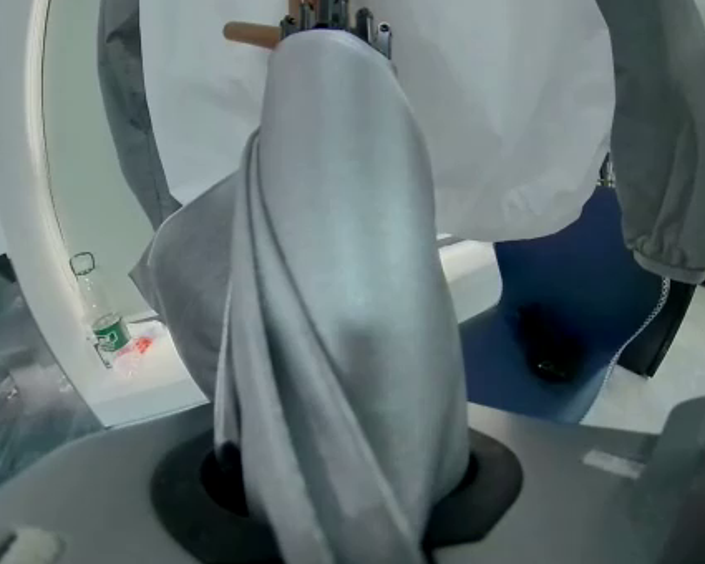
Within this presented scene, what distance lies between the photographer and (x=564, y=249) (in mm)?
519

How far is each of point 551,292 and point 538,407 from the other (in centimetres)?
31.2

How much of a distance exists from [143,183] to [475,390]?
655mm

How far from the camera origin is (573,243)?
494mm

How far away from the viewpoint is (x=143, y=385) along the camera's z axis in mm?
506

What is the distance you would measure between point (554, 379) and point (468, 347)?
0.213 m

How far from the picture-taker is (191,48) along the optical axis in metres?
0.142

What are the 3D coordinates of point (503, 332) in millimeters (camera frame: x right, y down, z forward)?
(405, 140, 618)

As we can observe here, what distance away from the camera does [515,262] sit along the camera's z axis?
64.9 cm

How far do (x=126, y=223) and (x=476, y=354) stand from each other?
3.177 ft

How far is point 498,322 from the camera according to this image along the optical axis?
66.0cm

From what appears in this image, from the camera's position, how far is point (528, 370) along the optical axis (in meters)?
0.486

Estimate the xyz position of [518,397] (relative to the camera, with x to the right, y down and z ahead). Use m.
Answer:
(0.331, 0.234, 0.433)

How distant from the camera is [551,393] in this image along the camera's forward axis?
16.14 inches

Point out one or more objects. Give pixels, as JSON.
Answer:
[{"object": "umbrella", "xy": [339, 274]}]
